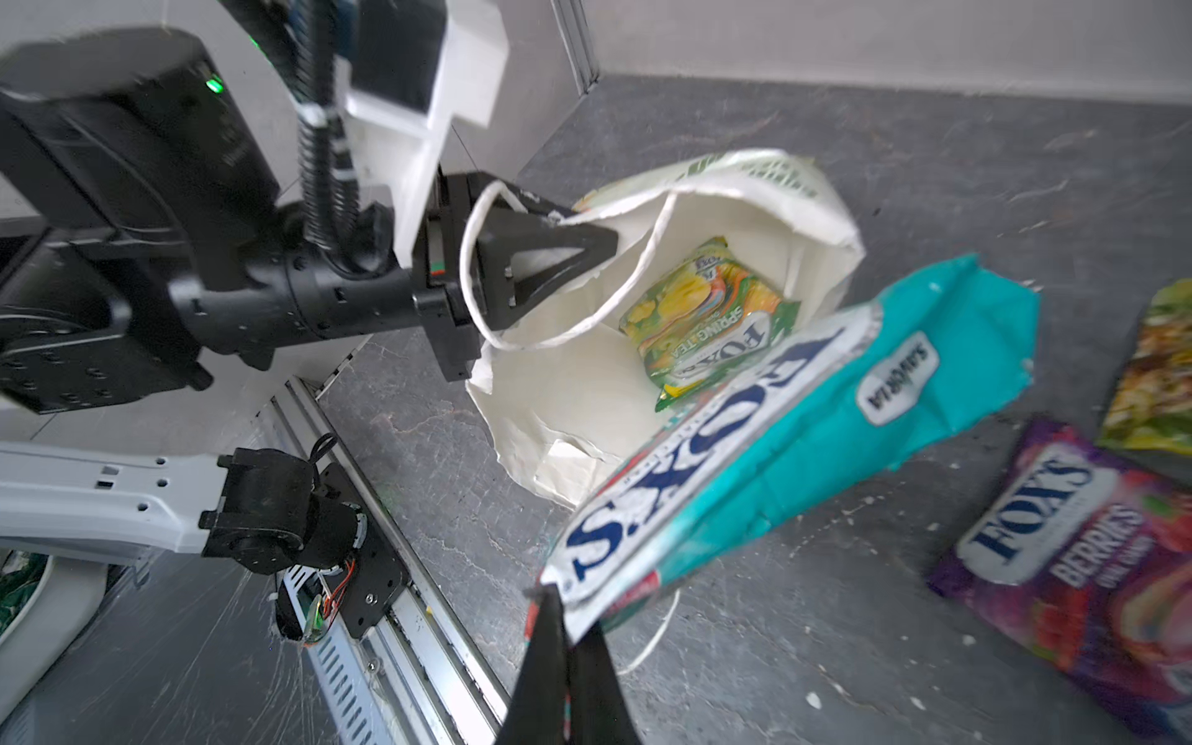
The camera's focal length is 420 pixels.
Which thirds line would the purple packet at (1064, 548) have to cross the centre of the frame to reach: left or right? Return JSON.
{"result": "left"}
If the box drawn around the purple packet at (1064, 548) is expanded until it covers the green packet at (709, 323) too, which vertical edge of the box stays where it was, the left or right one? Return JSON.
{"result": "right"}
If the true camera distance of the teal-red packet at (806, 413) were mistakenly recorded as the distance of the green packet at (709, 323), would the recorded value for the green packet at (709, 323) be too low or too high? Return JSON.
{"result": "too low"}
If you covered the left half of this photo with your hand, would most of the teal-red packet at (806, 413) still be visible? Return JSON.
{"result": "yes"}
